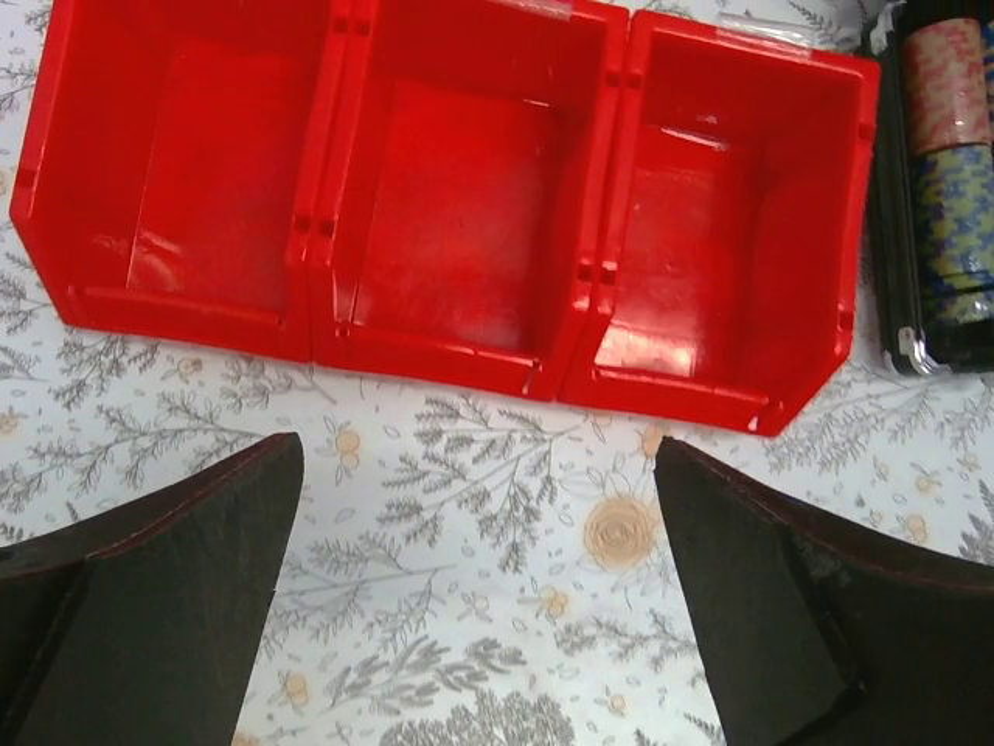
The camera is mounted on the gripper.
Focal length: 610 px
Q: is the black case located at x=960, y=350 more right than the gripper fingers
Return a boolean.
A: True
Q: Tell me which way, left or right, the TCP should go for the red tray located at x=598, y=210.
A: right
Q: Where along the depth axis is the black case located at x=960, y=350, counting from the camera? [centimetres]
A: 32.3
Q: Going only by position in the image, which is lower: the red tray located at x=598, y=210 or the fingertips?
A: The fingertips
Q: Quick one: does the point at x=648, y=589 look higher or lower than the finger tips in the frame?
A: Lower
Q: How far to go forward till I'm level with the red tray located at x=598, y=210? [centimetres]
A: 14.4
